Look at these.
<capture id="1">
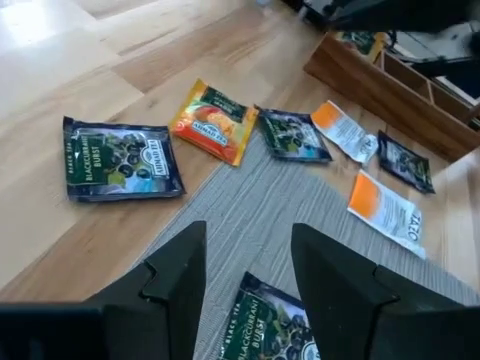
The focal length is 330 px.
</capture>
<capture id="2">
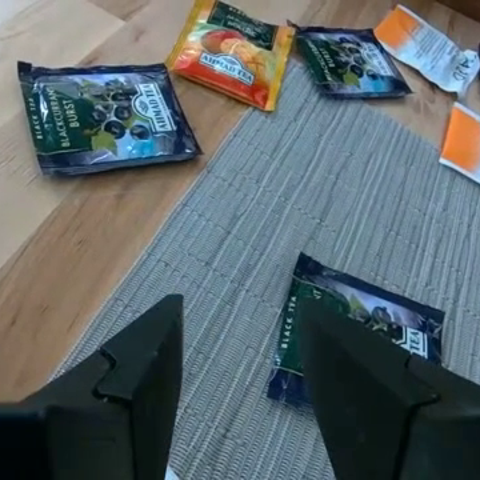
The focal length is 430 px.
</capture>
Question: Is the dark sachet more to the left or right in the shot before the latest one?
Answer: left

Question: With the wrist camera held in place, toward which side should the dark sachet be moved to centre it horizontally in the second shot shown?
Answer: right

